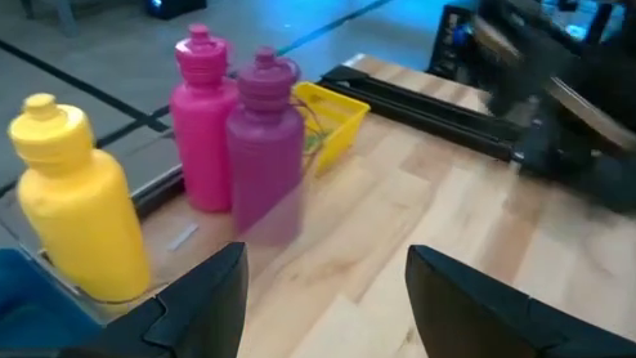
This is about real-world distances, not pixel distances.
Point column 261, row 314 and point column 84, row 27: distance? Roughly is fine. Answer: 3.62 m
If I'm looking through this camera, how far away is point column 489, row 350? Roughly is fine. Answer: 0.07 m
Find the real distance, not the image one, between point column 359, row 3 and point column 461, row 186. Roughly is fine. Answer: 3.76 m
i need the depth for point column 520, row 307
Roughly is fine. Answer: 0.07 m
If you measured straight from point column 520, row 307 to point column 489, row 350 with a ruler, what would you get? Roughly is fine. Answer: 0.01 m
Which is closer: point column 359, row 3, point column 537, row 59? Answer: point column 537, row 59
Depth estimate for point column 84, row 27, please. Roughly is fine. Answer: 3.22 m
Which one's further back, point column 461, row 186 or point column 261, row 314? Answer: point column 461, row 186
